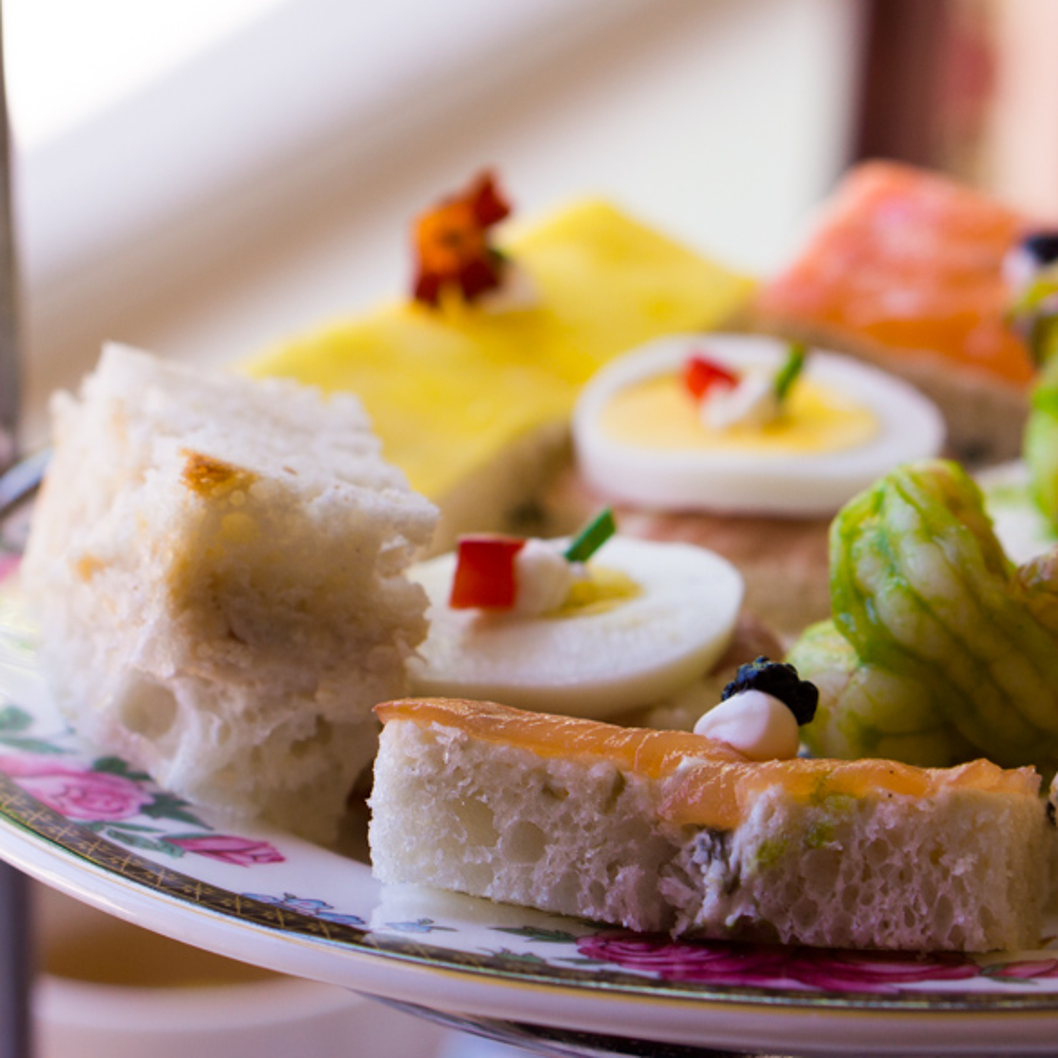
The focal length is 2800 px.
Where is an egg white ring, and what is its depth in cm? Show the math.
Location: (753, 470)
Edges: (576, 439), (945, 430)
Size in the image = √((945 - 576)² + (439 - 430)²) = 369 px
Physical size ≈ 4.8 cm
Depth = focal length · physical size / size in the image = 2800 · 4.8 / 369 = 36.4 cm
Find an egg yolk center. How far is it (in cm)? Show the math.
Location: (779, 437)
Edges: (602, 417), (880, 426)
Size in the image = √((880 - 602)² + (426 - 417)²) = 278 px
Physical size ≈ 3.7 cm
Depth = focal length · physical size / size in the image = 2800 · 3.7 / 278 = 37.3 cm
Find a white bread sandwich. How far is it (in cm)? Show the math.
Location: (708, 836)
Edges: (371, 797), (1046, 874)
Size in the image = √((1046 - 371)² + (874 - 797)²) = 679 px
Physical size ≈ 6.1 cm
Depth = focal length · physical size / size in the image = 2800 · 6.1 / 679 = 25.2 cm
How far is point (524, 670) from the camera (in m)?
0.285
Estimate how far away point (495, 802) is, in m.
0.253
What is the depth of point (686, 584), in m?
0.303
